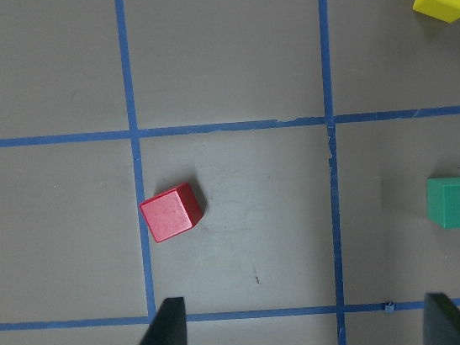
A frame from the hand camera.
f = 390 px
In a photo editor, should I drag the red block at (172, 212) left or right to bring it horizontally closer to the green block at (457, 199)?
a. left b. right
b

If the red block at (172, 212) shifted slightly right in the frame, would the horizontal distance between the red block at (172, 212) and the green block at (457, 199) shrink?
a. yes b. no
a

